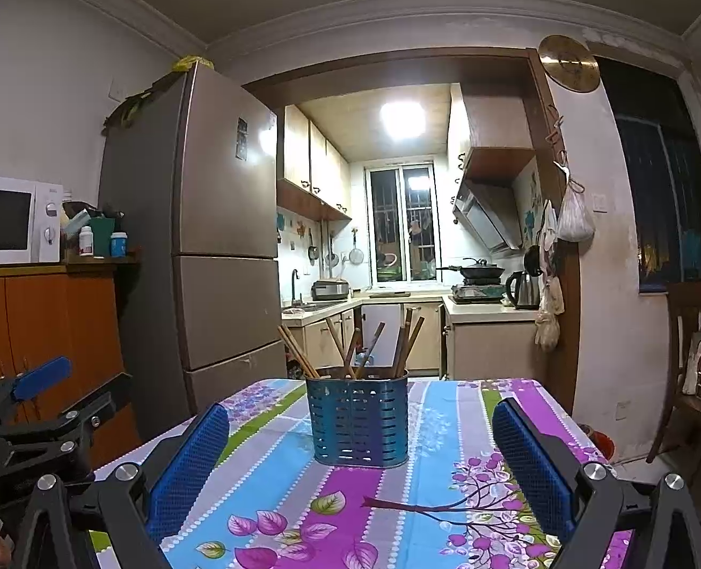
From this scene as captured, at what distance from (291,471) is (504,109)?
6.156 feet

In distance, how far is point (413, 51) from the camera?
1320 millimetres

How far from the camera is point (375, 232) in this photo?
369.9 cm

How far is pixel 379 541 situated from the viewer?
0.880 feet

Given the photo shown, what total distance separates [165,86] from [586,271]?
72.76 inches

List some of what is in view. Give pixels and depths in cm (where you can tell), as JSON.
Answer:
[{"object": "orange cabinet", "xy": [38, 326]}, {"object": "tall fridge", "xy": [210, 262], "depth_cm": 99.6}]

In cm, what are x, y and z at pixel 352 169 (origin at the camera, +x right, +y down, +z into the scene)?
(2.3, -131.5, 363.4)

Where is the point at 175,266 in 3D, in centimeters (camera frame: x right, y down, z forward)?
(-51.8, -5.9, 88.7)

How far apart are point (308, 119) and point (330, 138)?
1.695 ft

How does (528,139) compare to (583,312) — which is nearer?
(583,312)

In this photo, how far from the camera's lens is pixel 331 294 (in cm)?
329.7

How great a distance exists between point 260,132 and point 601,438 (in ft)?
6.366

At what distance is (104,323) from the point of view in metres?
0.820

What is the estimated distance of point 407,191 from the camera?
3.604 m

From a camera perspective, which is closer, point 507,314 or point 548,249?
point 548,249

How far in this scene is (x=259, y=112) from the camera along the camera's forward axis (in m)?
1.235

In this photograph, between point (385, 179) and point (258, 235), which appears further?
point (385, 179)

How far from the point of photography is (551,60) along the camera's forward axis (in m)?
1.134
